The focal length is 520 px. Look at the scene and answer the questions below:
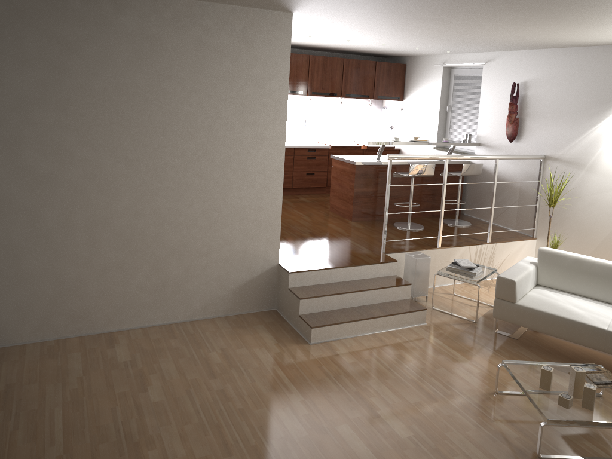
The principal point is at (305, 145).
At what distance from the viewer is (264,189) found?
4.85 metres

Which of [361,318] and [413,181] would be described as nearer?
[361,318]

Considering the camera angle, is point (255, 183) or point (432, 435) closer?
point (432, 435)

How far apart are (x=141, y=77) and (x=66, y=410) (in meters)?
2.43

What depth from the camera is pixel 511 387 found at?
3897 mm

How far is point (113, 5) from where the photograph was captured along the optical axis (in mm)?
4103

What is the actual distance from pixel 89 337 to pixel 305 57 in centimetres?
515

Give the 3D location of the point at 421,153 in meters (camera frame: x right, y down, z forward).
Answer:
(1.89, 0.12, 8.60)

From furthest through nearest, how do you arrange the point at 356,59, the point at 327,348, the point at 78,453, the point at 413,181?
1. the point at 356,59
2. the point at 413,181
3. the point at 327,348
4. the point at 78,453

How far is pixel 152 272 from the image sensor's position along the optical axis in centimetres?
448

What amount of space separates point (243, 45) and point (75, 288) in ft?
8.05

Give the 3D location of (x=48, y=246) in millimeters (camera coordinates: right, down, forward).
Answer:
(-2021, 790, 4102)

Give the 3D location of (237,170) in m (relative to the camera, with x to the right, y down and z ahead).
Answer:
(-0.62, 0.22, 4.71)

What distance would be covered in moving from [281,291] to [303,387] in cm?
127

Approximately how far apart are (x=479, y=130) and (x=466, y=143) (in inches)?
12.3

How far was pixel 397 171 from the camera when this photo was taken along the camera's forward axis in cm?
706

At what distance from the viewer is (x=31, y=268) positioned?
4070 millimetres

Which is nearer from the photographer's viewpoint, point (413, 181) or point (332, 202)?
point (413, 181)

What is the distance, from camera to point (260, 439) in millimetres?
3150

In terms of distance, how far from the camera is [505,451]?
125 inches

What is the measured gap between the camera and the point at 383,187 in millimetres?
6995

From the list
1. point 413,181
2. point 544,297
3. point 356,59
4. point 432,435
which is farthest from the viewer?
point 356,59

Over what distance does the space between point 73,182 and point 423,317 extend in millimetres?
3303
